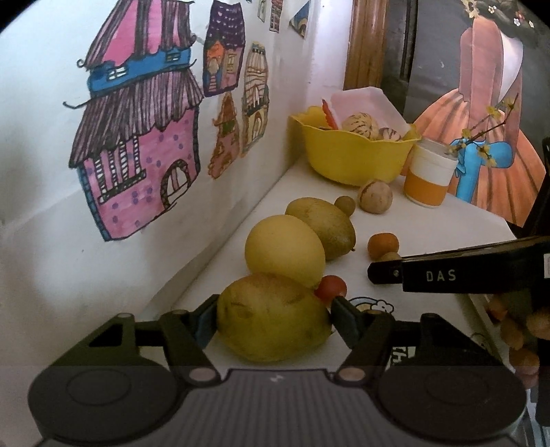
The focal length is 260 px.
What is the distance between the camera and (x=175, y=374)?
2.27 inches

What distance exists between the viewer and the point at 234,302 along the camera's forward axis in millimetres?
122

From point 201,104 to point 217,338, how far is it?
0.143 meters

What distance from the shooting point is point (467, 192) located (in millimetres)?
634

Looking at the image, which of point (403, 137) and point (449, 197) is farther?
point (449, 197)

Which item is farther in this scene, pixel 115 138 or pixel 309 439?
pixel 115 138

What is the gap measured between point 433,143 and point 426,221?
142 mm

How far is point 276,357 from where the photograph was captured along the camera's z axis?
12.2 cm

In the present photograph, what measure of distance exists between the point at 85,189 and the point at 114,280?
0.045 meters

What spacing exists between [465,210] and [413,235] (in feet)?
0.743

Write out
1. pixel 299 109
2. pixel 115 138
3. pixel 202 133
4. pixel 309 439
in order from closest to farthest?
pixel 309 439
pixel 115 138
pixel 202 133
pixel 299 109

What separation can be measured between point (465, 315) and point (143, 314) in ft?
0.880

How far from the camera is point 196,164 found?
140mm

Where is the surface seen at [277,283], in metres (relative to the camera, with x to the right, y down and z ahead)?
(0.000, 0.022, 0.130)

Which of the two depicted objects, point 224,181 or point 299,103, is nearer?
point 224,181

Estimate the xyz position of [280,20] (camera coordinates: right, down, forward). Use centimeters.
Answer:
(0.4, -24.8, 20.9)

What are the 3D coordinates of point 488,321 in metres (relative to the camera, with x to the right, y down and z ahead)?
(0.203, 0.078, 0.172)

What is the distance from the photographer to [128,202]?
3.99 inches

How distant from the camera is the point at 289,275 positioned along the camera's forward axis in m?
0.168

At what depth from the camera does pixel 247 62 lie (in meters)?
0.165

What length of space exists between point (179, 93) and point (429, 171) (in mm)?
373

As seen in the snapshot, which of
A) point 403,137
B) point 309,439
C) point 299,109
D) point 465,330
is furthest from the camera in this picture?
point 299,109

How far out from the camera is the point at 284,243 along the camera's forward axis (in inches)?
6.73
